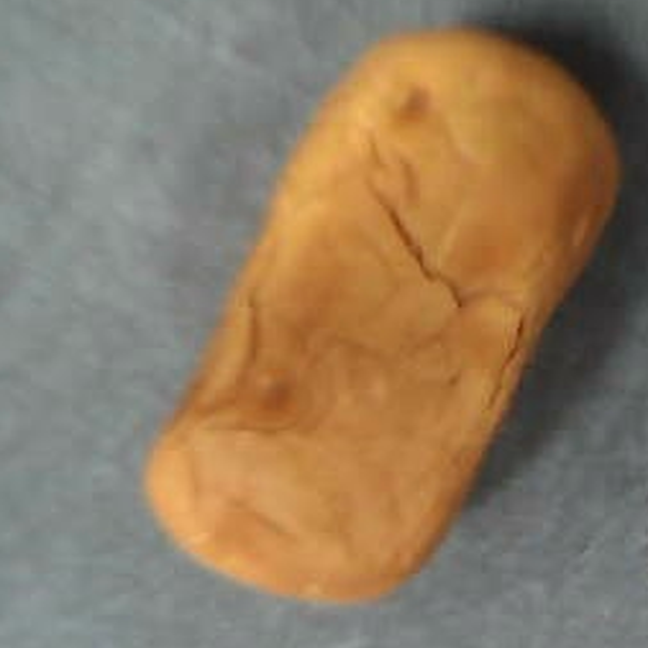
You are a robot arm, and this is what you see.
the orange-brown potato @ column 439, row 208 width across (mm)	42
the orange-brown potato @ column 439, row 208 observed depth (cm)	16
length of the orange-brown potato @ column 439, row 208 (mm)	90
